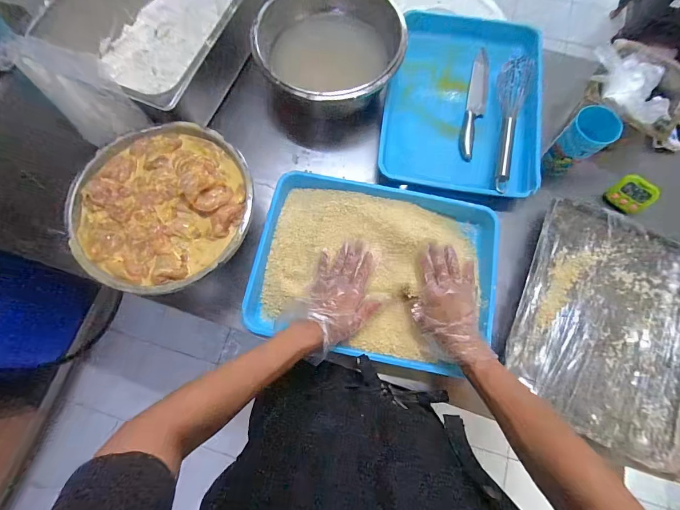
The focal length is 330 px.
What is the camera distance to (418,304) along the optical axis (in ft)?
1.719

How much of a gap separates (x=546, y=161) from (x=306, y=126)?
0.479 metres

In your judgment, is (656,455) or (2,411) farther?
(2,411)

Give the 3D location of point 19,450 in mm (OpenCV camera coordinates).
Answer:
(-1046, 639, 1064)

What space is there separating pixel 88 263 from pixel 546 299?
0.723 m

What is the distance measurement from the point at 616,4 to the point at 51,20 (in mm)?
2651

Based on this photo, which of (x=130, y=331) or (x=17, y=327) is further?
(x=130, y=331)

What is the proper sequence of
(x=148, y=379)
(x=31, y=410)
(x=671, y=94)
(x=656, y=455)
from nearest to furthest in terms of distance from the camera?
1. (x=656, y=455)
2. (x=671, y=94)
3. (x=31, y=410)
4. (x=148, y=379)

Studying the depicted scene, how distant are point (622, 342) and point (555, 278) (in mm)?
141

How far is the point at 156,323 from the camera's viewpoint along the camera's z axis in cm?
129.6

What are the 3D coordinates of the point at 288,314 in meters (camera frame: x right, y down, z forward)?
(-0.082, 0.095, 0.524)

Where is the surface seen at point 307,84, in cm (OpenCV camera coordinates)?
(-7.0, -37.4, 71.6)

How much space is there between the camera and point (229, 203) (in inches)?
20.50

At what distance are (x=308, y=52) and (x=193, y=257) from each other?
493mm

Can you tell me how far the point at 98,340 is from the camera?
1191 mm

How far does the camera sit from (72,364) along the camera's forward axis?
1155mm

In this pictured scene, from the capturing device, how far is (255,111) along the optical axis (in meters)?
0.727

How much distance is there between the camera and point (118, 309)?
122.0 cm

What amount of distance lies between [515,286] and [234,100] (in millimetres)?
678

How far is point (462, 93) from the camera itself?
2.272 feet

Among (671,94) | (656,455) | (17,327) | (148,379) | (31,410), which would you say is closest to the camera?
(656,455)

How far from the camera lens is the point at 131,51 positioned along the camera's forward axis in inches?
27.33

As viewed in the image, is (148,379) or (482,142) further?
(148,379)
